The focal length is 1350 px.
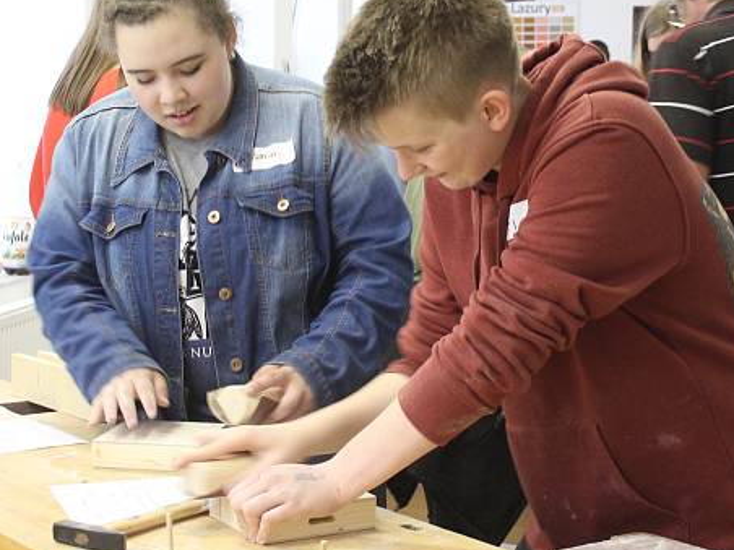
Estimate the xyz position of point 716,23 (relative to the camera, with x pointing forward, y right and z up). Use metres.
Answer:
(2.68, 0.71, 0.51)

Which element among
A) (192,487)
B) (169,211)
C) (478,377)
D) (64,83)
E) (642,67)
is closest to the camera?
(478,377)

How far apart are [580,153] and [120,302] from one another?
0.93 metres

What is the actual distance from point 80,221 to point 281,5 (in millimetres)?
5543

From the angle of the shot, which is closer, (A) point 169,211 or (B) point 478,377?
(B) point 478,377

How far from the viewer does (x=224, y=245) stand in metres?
2.04

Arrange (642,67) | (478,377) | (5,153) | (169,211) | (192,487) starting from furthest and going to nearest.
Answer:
1. (5,153)
2. (642,67)
3. (169,211)
4. (192,487)
5. (478,377)

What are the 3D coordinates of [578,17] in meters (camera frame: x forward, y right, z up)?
(9.91, 1.58, 1.93)

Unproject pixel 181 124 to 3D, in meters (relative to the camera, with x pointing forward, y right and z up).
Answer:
(1.99, -0.27, 0.22)

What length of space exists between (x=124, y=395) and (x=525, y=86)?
78cm

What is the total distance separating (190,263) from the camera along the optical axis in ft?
6.75

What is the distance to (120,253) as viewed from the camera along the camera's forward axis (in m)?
2.07

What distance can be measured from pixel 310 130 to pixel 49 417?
64 cm

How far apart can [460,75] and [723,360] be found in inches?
17.9

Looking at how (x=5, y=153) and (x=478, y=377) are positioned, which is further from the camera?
(x=5, y=153)

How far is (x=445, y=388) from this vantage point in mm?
1466

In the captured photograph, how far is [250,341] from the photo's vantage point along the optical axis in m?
2.09

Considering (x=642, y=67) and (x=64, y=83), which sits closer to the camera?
(x=64, y=83)

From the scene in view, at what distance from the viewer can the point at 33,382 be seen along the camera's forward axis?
7.75 ft

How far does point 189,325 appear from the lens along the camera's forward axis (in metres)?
2.09

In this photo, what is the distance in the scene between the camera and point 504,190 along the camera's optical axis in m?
1.55

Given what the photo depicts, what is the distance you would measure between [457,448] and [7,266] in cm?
224

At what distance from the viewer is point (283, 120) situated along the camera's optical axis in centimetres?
208
